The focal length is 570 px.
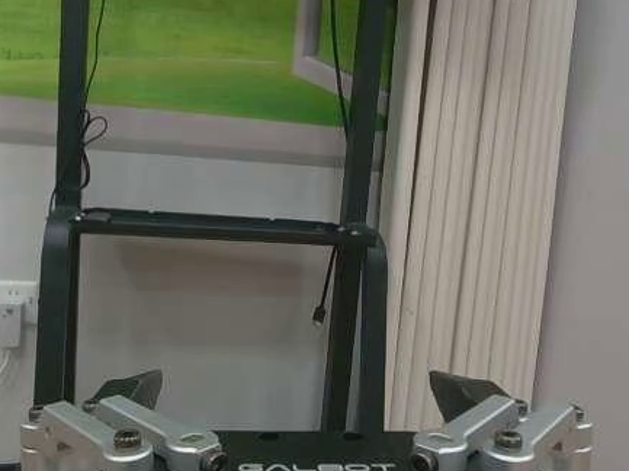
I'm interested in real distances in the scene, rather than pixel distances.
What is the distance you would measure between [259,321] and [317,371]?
7.17 inches

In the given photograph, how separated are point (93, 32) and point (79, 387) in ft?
2.257

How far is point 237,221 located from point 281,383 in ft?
1.449

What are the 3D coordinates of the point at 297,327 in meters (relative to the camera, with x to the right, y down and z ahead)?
(-0.039, 0.202, 1.240)

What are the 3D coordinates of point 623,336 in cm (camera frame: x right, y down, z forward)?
(57.7, 19.0, 110.2)

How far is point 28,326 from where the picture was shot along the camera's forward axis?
1052 mm

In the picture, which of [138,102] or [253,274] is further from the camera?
[253,274]

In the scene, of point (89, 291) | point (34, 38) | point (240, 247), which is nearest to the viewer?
point (34, 38)

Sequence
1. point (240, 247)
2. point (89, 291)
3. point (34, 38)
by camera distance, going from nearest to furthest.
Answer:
point (34, 38), point (89, 291), point (240, 247)

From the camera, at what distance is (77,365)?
3.604 ft

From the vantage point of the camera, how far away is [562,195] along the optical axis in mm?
1247

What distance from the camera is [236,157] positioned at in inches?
45.18

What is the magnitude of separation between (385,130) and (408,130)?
11.9 centimetres

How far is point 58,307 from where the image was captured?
828 millimetres

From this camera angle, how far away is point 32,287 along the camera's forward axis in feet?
3.418

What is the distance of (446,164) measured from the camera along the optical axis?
1134 millimetres

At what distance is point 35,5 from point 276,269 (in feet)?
2.223

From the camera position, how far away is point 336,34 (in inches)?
46.26

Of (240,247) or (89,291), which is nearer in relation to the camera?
(89,291)

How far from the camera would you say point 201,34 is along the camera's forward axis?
3.588ft

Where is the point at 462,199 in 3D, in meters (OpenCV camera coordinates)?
(0.292, -0.069, 1.157)

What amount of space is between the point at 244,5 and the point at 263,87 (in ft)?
0.527
